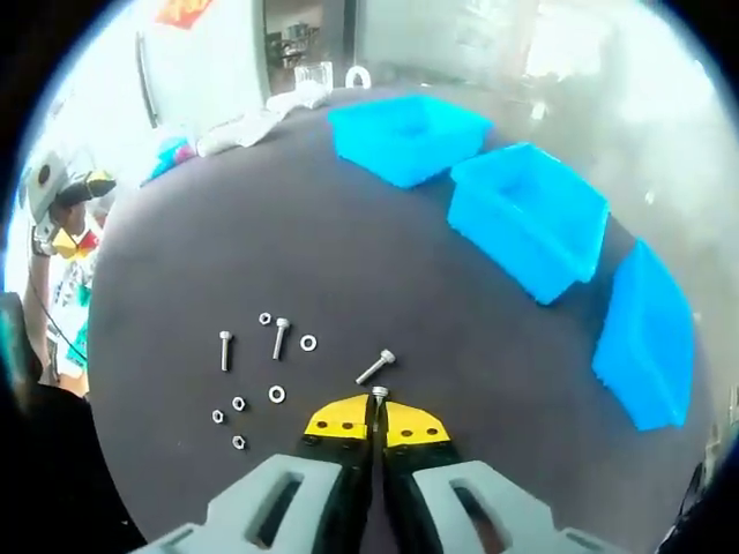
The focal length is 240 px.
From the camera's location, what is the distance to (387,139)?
0.186m

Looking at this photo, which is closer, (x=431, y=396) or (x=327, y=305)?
(x=431, y=396)

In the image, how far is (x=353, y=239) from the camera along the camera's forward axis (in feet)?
0.590

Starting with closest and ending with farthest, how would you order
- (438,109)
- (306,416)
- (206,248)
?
(306,416), (206,248), (438,109)

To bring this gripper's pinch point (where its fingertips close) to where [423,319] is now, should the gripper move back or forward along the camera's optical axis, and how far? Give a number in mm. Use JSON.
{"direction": "forward", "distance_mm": 20}

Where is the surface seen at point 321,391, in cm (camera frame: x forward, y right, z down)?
(12.1, -3.3, 5.8)

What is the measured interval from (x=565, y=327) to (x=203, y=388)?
0.255 metres

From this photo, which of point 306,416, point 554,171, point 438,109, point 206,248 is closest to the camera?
point 306,416

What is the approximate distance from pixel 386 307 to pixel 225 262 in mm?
130

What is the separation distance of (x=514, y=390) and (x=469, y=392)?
0.101 ft

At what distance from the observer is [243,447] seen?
0.096 meters

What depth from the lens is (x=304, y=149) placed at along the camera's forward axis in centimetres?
26.1

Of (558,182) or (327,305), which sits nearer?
(327,305)

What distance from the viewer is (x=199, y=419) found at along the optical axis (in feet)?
0.330

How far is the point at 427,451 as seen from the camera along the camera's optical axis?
65 mm

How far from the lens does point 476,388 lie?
12.5cm

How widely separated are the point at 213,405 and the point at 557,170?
0.370 m

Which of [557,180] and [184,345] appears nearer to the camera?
[184,345]

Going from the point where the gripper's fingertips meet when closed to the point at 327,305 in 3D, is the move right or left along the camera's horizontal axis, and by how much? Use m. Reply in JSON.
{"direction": "left", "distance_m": 0.046}

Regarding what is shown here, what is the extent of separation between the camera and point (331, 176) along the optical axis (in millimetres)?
226

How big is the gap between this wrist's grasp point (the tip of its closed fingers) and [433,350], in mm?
27

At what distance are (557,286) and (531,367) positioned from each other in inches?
2.28

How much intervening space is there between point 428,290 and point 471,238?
0.061 m

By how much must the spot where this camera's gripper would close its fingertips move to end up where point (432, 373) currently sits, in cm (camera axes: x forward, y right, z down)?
(0.2, 1.6, -0.5)

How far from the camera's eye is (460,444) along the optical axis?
0.351 ft

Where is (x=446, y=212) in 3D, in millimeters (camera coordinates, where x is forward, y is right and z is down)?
(203, 55, -63)

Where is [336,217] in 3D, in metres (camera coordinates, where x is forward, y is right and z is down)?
(0.192, -0.038, -0.055)
